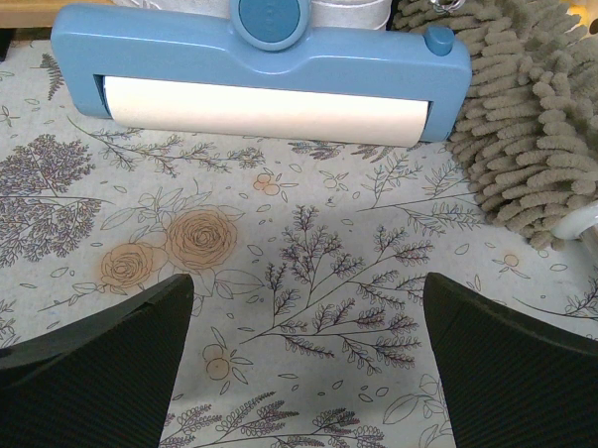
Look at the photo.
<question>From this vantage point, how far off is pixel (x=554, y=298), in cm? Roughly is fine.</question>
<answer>22 cm</answer>
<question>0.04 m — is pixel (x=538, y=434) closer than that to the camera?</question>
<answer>no</answer>
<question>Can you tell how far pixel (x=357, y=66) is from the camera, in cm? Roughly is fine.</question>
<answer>22 cm</answer>
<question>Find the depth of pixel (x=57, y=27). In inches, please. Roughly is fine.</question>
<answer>8 in</answer>
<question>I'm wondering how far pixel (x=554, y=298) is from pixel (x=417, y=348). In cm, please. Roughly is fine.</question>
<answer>9 cm</answer>
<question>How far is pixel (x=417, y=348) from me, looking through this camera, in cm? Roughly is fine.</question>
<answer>20 cm</answer>
